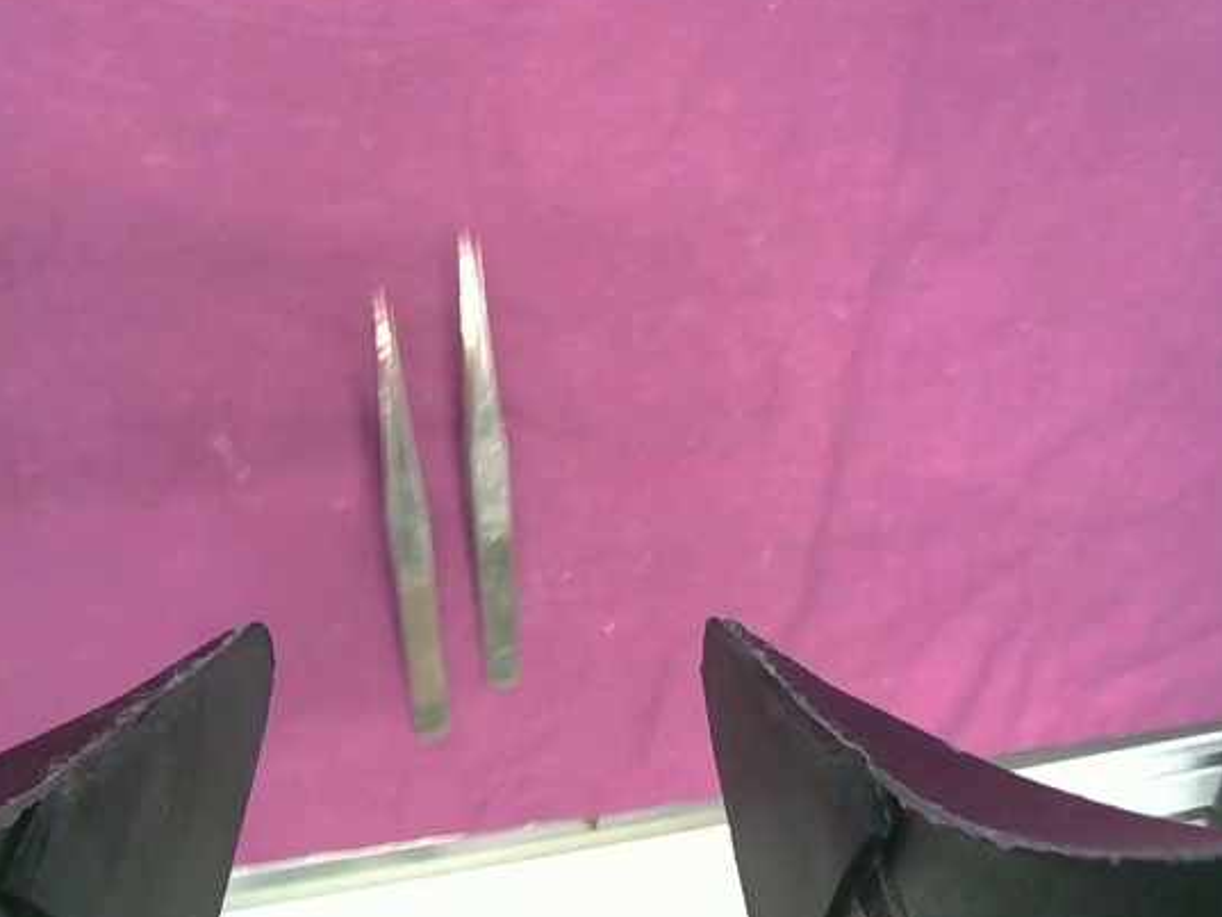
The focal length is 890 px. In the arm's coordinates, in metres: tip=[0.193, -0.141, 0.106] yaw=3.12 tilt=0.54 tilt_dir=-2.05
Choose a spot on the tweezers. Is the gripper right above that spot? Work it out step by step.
Tweezers: pixel (410, 529)
Going straight down, the gripper lands at: (409, 456)
Error right in the image ≈ -0.001 m
Error up in the image ≈ -0.020 m
Image right, in the arm's axes = (cos(yaw), sin(yaw)) = (cos(3.12), sin(3.12)) = (-1.000, 0.022)
Image up, in the arm's axes = (-sin(yaw), cos(yaw)) = (-0.022, -1.000)
Move = error right × image right + error up × image up = -0.001 × (-1.000, 0.022) + (-0.020) × (-0.022, -1.000) = (0.001, 0.020) m
New position = tip + move = (0.193, -0.141) + (0.001, 0.020) = (0.194, -0.121) m
Length of the move = √(0.001² + 0.020²) = 0.02002 m
Lined up (within 0.02 m)? 0.02002 ≥ 0.02, so no
